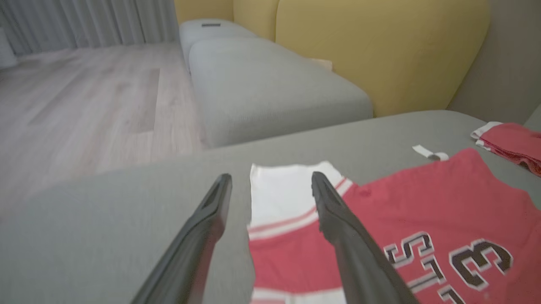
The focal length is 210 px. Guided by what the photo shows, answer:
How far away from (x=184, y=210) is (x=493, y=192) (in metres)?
0.463

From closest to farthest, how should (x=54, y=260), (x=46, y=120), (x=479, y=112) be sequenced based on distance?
(x=54, y=260) → (x=479, y=112) → (x=46, y=120)

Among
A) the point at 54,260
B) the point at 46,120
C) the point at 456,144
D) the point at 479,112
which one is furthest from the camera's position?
the point at 46,120

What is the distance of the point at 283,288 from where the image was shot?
7.91 inches

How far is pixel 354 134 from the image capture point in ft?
1.420

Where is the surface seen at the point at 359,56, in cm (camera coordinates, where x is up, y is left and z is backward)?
(41.2, -34.8, -79.9)

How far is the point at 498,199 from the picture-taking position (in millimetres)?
293

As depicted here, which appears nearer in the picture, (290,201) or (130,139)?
(290,201)

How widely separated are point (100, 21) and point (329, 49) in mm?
3315

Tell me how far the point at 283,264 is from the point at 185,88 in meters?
1.686

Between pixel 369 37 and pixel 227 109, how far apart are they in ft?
1.945

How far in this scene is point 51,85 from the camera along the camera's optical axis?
1611mm

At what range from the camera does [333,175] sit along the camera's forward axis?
31.1 centimetres

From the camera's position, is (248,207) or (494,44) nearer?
(248,207)

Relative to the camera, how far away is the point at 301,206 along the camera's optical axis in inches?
10.80

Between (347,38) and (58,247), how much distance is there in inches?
40.69

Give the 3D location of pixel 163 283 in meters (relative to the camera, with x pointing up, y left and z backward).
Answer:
(-0.033, 0.029, -0.055)

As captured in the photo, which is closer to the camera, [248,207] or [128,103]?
[248,207]

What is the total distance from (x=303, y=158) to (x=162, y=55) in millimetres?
2716

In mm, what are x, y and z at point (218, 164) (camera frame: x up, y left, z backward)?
(-5, 89, -355)

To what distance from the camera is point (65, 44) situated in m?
2.611

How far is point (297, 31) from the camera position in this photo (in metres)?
1.184

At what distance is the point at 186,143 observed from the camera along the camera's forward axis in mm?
1035
